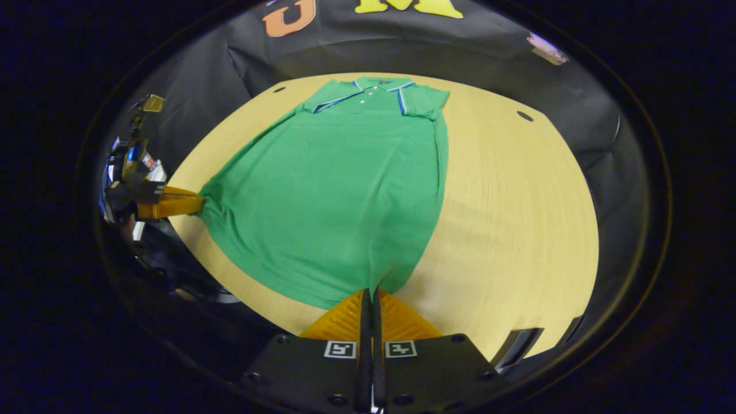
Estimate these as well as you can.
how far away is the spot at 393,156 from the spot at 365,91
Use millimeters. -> 295 mm
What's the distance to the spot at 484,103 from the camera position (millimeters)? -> 341 mm
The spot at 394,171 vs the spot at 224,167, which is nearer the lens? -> The spot at 394,171
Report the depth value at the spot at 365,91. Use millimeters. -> 381 mm
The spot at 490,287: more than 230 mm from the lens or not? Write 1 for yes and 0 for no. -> 0
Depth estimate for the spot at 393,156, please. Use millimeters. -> 253 mm
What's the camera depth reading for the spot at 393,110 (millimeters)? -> 321 mm
